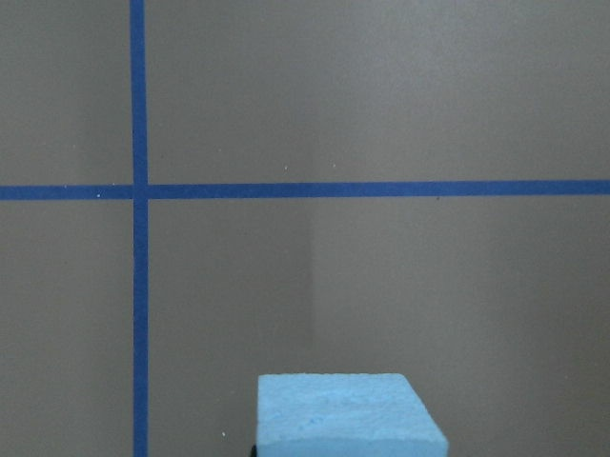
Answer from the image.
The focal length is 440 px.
How far are the spot at pixel 177,19 and the spot at pixel 156,181 from each other, in centimetres? Roughly is fine. Reply in plain English. -> Estimated: 11 cm.
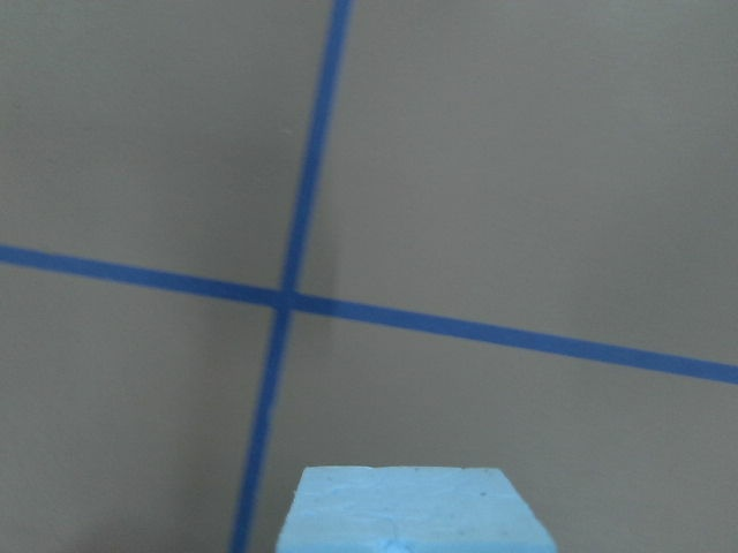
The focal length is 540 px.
How far are the spot at pixel 617,447 and the spot at pixel 421,239 from each other, in centimetres? Roughly is fine. Reply in plain English. -> Estimated: 14 cm.
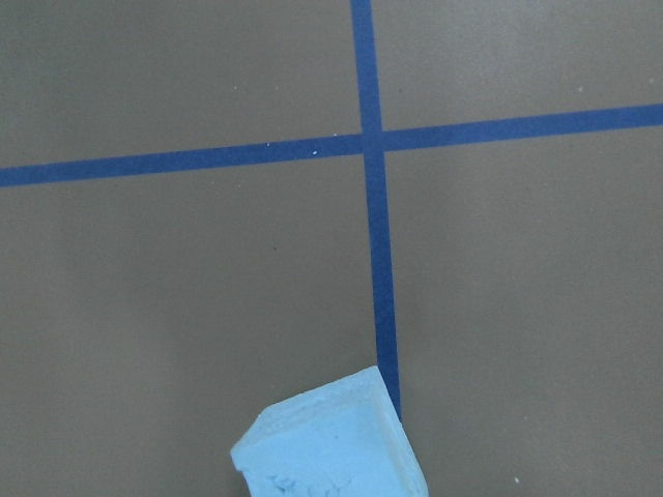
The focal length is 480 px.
How far are the spot at pixel 538,358 and the spot at pixel 498,165 from each other, in centimetres? Roughly is fine. Reply in plain English. -> Estimated: 9 cm.
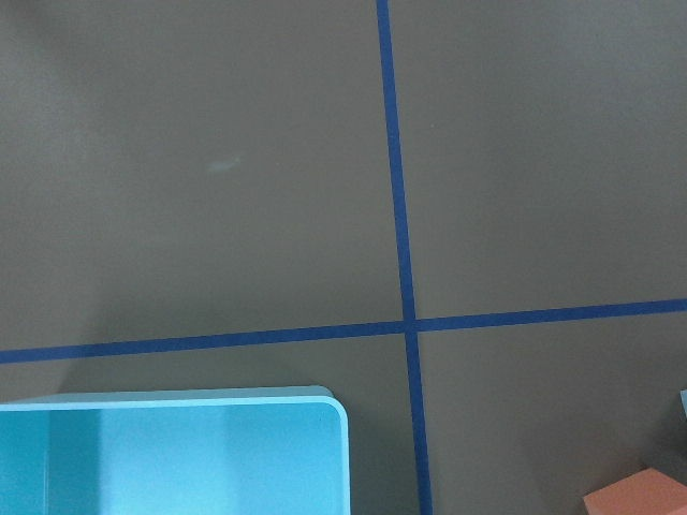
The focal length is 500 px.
How far are the spot at pixel 511,87 and the spot at pixel 612,84 from each other, in centimetres? Roughly is fine. Reply in plain English. -> Estimated: 9 cm.
